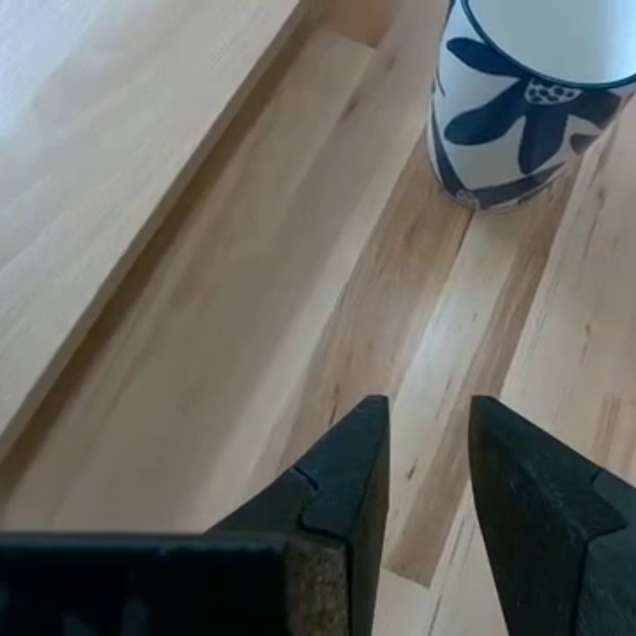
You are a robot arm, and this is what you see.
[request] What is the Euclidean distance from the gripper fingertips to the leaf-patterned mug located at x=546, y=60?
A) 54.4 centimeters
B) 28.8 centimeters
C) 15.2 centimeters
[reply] C
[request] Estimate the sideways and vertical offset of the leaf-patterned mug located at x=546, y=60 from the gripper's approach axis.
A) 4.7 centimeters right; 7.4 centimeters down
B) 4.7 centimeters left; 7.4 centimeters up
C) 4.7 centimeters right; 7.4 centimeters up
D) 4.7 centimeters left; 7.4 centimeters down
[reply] C
